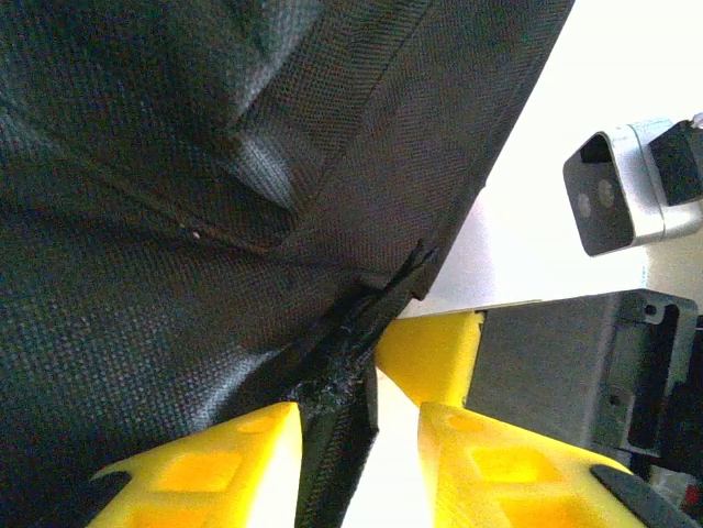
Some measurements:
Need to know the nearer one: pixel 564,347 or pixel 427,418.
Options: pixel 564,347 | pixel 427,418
pixel 427,418
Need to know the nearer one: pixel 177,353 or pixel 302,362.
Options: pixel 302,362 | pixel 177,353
pixel 177,353
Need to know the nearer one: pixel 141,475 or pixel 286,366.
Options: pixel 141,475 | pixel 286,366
pixel 141,475
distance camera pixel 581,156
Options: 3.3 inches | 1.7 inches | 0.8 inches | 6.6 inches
6.6 inches
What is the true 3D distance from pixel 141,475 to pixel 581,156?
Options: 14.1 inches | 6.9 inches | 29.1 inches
6.9 inches
